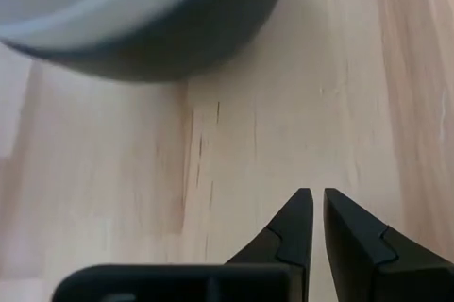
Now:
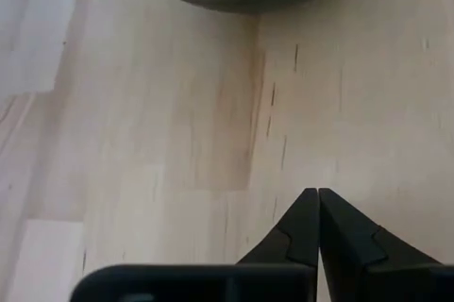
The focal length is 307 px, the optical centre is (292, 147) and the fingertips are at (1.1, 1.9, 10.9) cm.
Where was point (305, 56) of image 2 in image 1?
[225, 110]
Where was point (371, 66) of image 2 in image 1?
[279, 113]
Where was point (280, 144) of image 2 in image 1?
[208, 189]
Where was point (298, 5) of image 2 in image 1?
[218, 67]
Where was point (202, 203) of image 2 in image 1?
[146, 247]
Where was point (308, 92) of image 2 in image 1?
[229, 141]
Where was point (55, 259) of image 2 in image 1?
out of view
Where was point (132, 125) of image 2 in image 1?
[82, 186]
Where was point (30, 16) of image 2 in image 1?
out of view
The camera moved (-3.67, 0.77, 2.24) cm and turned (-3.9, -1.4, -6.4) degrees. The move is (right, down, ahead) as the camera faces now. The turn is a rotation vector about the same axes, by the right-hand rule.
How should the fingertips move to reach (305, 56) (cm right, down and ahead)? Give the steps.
Match in image 1: (225, 110)
Lens distortion: small
Corrected for the turn = (225, 110) rotated by (3.9, 1.4, 6.4) degrees = (238, 82)
Disparity in x = 238 - 305 = -67 px
Pixels from centre = 238 - 292 = -54 px
Depth = (focal length * move right - pixels from centre * move ahead) / disparity = (307 * (-3.67) - (-54) * 2.24) / (-67) = (-1126.69 - (-120.96)) / (-67) = -1005.73 / (-67) = 15.0 cm
Right of the camera = (x - centre x) * depth / focal length = (305 - 292) * 15.0 / 307 = 0.6 cm
Down from the camera = (y - centre y) * depth / focal length = (56 - 147) * 15.0 / 307 = -4.4 cm
Offset = (right, down, depth) - fingertips = (0.6, -4.4, 15.0) - (1.1, 1.9, 10.9) = (-0.5, -6.3, 4.1) cm
Would the fingertips close on that exact spot? no
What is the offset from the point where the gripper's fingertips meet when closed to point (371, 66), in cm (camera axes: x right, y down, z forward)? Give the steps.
Match in image 1: (279, 113)
Lens distortion: small
Corrected for the turn = (279, 113) rotated by (3.9, 1.4, 6.4) degrees = (291, 91)
Disparity in x = 291 - 371 = -80 px
Pixels from centre = 291 - 292 = -1 px
Depth = (focal length * move right - pixels from centre * move ahead) / disparity = (307 * (-3.67) - (-1) * 2.24) / (-80) = (-1126.69 - (-2.24)) / (-80) = -1124.45 / (-80) = 14.1 cm
Right of the camera = (x - centre x) * depth / focal length = (371 - 292) * 14.1 / 307 = 3.6 cm
Down from the camera = (y - centre y) * depth / focal length = (66 - 147) * 14.1 / 307 = -3.7 cm
Offset = (right, down, depth) - fingertips = (3.6, -3.7, 14.1) - (1.1, 1.9, 10.9) = (2.5, -5.6, 3.2) cm
Would the fingertips close on that exact spot? no
